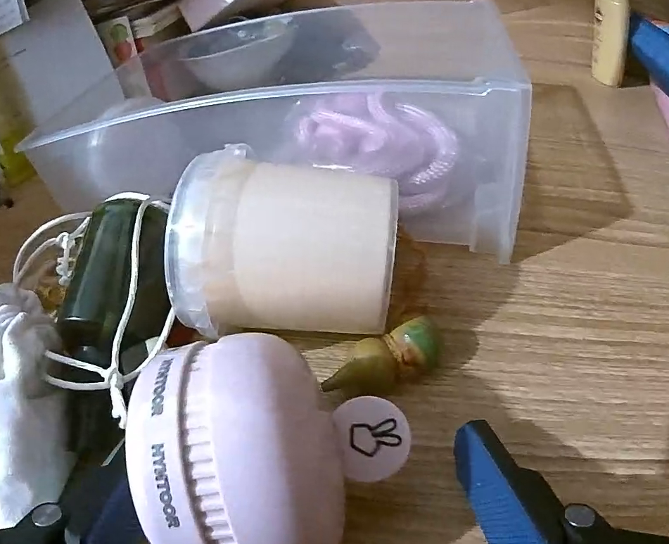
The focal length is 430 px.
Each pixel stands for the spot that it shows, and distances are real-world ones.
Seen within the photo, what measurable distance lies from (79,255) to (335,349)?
10.3 centimetres

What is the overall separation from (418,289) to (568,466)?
87mm

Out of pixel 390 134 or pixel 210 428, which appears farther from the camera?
pixel 390 134

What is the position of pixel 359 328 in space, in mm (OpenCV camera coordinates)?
(8, 17, 134)

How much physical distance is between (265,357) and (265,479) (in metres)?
0.025

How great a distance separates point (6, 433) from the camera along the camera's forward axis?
9.8cm

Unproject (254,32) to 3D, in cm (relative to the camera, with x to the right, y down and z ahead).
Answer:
(-5.4, -17.3, 27.5)

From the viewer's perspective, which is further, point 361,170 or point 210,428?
point 361,170

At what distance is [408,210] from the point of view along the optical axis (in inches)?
6.81

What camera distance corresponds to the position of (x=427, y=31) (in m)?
0.248

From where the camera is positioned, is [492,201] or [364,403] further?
[492,201]

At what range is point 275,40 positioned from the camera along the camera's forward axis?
278mm

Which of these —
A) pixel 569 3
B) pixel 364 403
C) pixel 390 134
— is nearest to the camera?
pixel 364 403

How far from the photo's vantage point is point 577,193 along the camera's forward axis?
0.652 feet

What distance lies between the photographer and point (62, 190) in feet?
0.707

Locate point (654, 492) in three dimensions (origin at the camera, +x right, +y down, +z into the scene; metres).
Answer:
(0.101, 0.064, 0.095)

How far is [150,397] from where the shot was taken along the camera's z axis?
0.077 metres

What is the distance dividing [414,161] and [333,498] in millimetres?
118

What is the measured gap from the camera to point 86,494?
6.7 cm

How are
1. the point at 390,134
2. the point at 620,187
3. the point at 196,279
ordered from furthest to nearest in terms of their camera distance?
the point at 620,187
the point at 390,134
the point at 196,279

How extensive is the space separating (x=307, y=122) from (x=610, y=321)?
5.35 inches

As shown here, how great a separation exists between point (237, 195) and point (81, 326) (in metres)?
0.071

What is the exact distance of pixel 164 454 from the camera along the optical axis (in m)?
0.069
